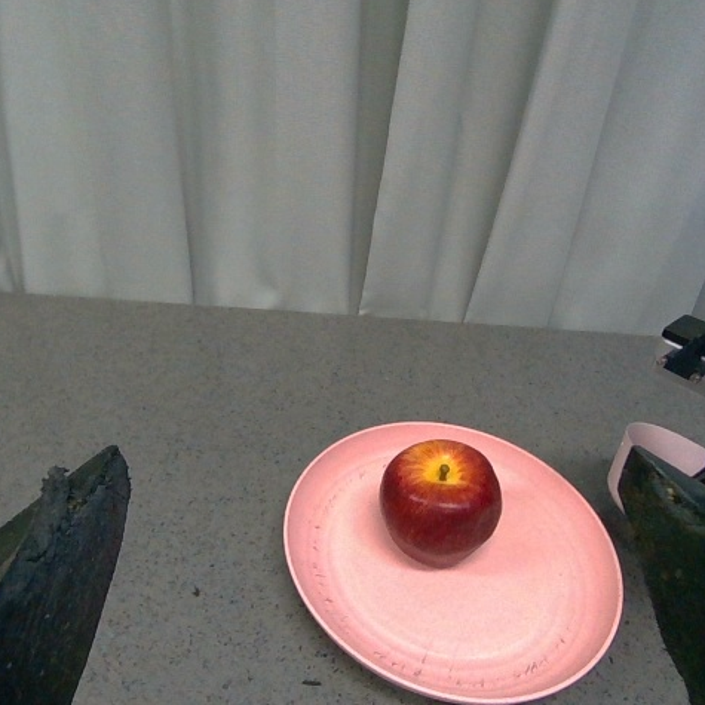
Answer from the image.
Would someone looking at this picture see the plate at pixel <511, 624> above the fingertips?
No
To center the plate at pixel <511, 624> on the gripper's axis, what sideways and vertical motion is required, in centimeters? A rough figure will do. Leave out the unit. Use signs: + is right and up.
(12, -27)
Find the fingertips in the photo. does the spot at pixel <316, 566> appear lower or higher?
Lower
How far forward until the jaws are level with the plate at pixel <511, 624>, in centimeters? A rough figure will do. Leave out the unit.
16
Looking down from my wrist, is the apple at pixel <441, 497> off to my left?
No
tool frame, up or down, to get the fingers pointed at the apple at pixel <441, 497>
down
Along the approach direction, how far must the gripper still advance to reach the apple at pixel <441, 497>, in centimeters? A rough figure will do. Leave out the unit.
20
